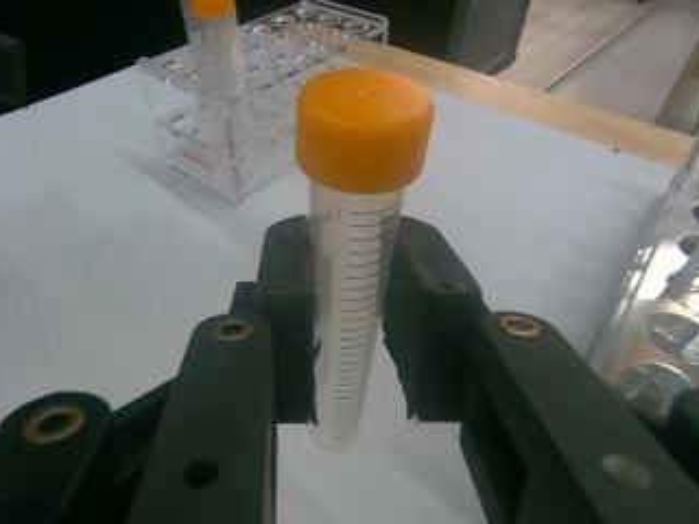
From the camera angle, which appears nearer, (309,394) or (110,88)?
(309,394)

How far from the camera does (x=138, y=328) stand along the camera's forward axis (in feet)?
0.750

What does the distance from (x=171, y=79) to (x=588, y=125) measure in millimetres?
342

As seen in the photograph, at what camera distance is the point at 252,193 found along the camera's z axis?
0.309 metres

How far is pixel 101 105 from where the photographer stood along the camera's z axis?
1.265ft

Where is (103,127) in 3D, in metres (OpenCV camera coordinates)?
(-0.194, -0.106, 0.359)

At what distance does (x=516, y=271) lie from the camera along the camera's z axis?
268 mm

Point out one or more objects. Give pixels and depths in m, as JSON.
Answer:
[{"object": "tube", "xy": [354, 219], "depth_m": 0.071}]

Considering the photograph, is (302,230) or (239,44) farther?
(239,44)

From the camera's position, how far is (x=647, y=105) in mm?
1881

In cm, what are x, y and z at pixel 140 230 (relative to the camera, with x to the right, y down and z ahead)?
(-12.6, -1.9, 27.8)

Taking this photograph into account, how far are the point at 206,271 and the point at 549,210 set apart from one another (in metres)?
0.213

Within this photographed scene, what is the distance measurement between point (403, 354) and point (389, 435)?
0.408 feet

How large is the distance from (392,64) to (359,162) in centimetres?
48.4

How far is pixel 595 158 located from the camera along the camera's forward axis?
13.78 inches

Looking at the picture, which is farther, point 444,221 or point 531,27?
point 531,27

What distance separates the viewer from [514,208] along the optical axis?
30.8 centimetres

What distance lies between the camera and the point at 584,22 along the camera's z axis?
2.538 metres
